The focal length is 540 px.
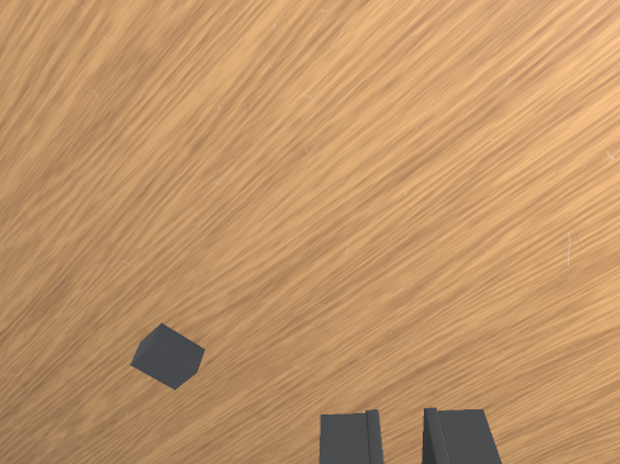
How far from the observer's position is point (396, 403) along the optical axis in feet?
1.318

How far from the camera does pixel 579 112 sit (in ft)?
0.848

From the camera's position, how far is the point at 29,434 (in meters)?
0.462

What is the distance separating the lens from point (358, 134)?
10.90 inches

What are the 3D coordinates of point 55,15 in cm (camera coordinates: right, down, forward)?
(-11.7, -10.0, 25.7)

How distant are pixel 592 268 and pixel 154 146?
259mm

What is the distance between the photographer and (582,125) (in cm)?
26.2

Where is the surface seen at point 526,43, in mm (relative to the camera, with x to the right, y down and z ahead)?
(99, -86, 242)

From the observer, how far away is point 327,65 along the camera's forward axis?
10.14 inches

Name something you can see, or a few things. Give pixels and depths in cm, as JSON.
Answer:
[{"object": "block", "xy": [168, 356], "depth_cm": 36.0}]

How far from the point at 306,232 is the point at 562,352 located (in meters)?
0.193

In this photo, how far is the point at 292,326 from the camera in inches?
14.29

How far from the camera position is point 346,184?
295 millimetres

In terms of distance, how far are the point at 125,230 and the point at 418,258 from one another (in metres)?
0.174
